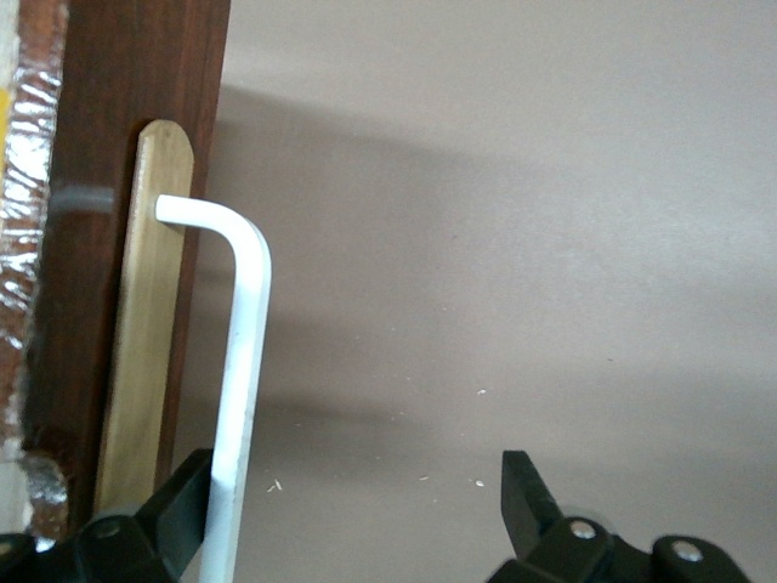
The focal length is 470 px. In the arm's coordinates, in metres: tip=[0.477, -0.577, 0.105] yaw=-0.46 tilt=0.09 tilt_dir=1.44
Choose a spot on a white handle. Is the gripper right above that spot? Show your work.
White handle: pixel (174, 209)
Where the gripper would land: (380, 402)
Error right in the picture ≈ -0.049 m
Error up in the picture ≈ 0.088 m
Picture right, in the arm's axes = (cos(yaw), sin(yaw)) = (cos(-0.46), sin(-0.46)) = (0.896, -0.444)
Picture up, in the arm's axes = (-sin(yaw), cos(yaw)) = (0.444, 0.896)
Move = error right × picture right + error up × picture up = -0.049 × (0.896, -0.444) + 0.088 × (0.444, 0.896) = (-0.005, 0.101) m
New position = tip + move = (0.477, -0.577) + (-0.005, 0.101) = (0.472, -0.476) m
Distance to move = √((-0.005)² + 0.101²) = 0.101 m
Lined up (within 0.02 m)? 0.101 ≥ 0.02, so no
